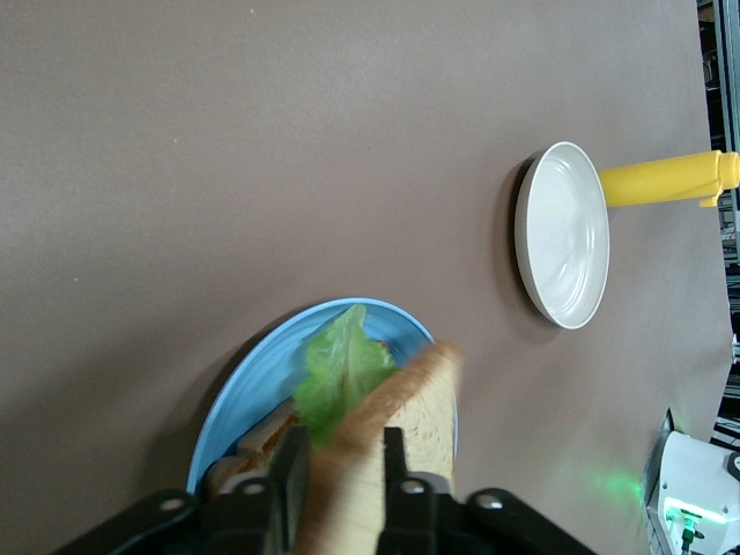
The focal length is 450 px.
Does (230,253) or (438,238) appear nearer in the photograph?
(230,253)

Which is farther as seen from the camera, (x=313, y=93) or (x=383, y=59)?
(x=383, y=59)

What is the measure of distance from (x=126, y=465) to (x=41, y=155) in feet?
0.478

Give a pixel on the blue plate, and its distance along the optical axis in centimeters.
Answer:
(249,382), 24.7 centimeters

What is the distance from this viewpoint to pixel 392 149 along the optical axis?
33.5cm

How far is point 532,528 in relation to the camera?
0.097 m

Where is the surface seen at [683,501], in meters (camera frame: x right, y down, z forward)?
(0.497, 0.351, 0.713)

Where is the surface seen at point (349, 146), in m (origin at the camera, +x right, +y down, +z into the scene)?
(-0.017, -0.094, 0.308)

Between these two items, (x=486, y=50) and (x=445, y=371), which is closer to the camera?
(x=445, y=371)

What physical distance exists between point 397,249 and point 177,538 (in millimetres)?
257

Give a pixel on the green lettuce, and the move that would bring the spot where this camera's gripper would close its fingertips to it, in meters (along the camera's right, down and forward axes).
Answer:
[341, 370], offset (-0.008, -0.011, 0.094)

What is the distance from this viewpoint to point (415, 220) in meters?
0.352

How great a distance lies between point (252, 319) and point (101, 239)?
0.284ft

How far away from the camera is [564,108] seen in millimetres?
535

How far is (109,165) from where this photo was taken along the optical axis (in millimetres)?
209

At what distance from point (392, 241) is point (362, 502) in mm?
211

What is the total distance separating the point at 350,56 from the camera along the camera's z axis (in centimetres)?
30.9

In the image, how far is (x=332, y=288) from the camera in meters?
0.296

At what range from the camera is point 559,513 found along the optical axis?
20.06 inches
